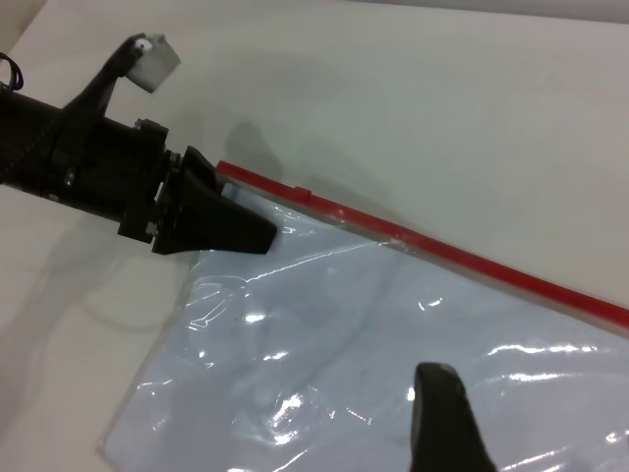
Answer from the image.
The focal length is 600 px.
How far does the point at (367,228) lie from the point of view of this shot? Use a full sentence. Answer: Relative to the camera, the point at (367,228) sits at a depth of 383 mm.
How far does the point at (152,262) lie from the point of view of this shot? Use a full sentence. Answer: Relative to the camera, the point at (152,262) sits at a depth of 461 mm.
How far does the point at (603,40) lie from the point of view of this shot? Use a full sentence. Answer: Relative to the camera, the point at (603,40) sits at a depth of 369 mm.
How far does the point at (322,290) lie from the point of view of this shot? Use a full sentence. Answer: Relative to the camera, the point at (322,290) sits at a depth of 382 mm.
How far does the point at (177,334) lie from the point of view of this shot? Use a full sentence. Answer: Relative to the camera, the point at (177,334) sits at a depth of 421 mm.
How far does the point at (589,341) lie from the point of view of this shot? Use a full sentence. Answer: Relative to the camera, the point at (589,341) sits at a depth of 306 mm.
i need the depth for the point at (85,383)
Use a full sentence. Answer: The distance from the camera to the point at (85,383) is 443 mm.
